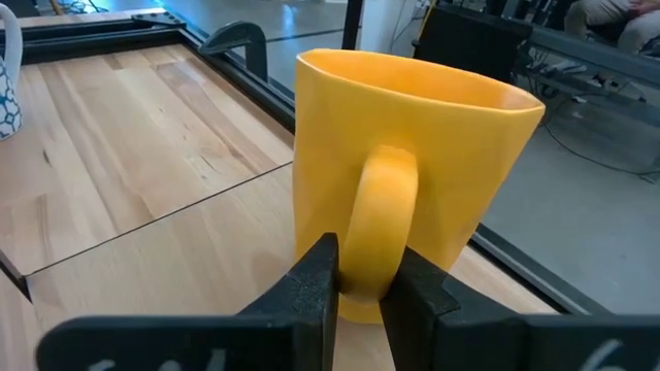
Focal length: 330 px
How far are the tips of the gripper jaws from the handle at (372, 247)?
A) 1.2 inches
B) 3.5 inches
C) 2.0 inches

A

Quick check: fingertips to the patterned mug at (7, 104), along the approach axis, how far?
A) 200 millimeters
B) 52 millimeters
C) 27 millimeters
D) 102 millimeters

A

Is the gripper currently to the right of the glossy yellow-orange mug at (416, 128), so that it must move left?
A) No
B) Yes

A

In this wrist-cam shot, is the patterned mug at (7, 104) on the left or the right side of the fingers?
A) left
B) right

A

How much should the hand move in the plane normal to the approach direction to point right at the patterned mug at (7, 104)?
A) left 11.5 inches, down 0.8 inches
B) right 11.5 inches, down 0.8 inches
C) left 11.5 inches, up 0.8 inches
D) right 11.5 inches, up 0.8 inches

C

